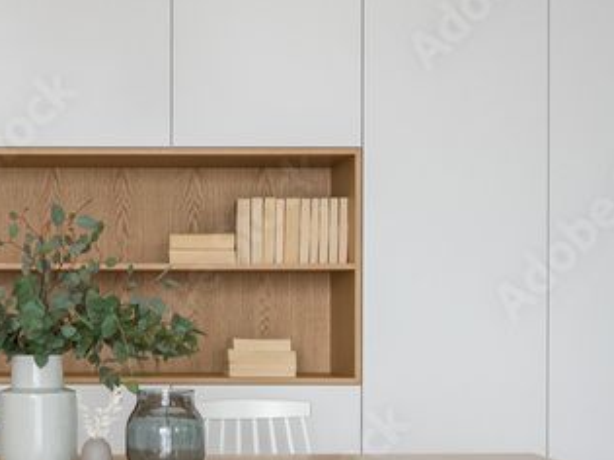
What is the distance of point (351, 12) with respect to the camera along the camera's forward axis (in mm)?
4114

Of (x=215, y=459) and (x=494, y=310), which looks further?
(x=494, y=310)

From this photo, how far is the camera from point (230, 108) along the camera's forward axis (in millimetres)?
4023

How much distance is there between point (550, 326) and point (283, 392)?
2.85 ft

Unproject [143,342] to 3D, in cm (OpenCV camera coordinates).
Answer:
(-32, 22, 245)

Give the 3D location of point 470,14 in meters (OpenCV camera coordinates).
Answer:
(0.51, -0.68, 4.19)

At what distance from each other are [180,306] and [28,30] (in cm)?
113

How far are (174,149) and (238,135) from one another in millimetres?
209

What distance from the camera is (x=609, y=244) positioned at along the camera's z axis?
4248 millimetres

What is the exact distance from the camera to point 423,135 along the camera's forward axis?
13.6 feet

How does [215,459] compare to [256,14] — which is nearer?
[215,459]

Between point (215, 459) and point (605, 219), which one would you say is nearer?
point (215, 459)

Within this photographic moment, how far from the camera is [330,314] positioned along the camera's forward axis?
14.7ft

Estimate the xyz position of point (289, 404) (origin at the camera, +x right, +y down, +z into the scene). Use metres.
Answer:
(-0.05, 0.44, 3.25)

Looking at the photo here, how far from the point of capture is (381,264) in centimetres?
412

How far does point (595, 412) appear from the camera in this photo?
13.9 ft

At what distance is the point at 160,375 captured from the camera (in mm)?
4083

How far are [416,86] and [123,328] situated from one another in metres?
1.96

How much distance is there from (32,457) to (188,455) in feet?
1.03

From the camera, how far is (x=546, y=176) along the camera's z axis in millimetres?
4208

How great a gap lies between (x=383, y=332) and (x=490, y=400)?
40 centimetres
